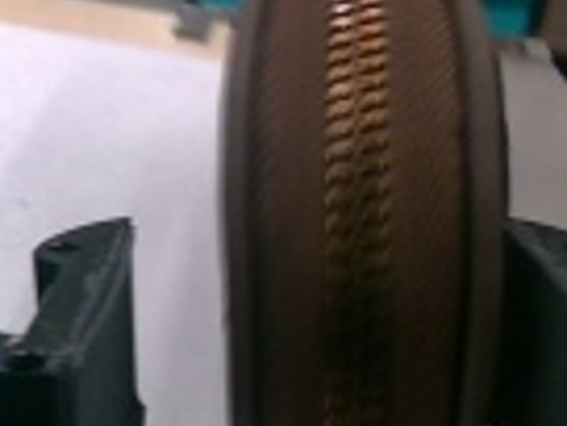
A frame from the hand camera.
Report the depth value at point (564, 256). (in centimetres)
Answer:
Looks like 9.8 cm.
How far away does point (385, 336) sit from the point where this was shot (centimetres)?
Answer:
About 8.9 cm.
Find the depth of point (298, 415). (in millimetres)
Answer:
91 mm, roughly.
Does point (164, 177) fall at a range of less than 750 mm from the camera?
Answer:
yep
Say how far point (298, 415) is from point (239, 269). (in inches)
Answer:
I'd say 0.6 in.
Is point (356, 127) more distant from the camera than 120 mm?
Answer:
nope
